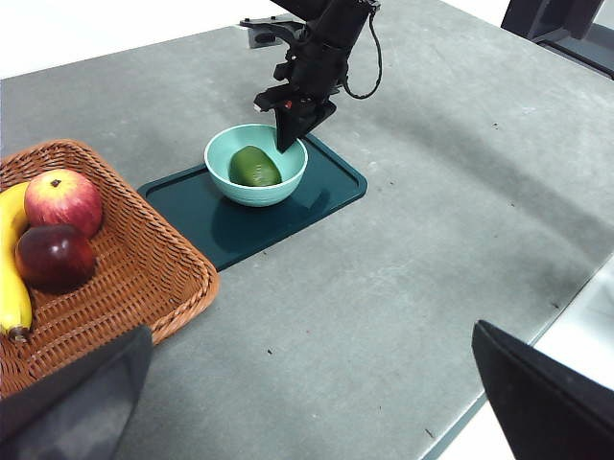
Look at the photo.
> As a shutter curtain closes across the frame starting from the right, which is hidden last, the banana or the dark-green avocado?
the banana
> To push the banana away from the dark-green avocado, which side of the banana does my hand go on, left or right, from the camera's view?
right
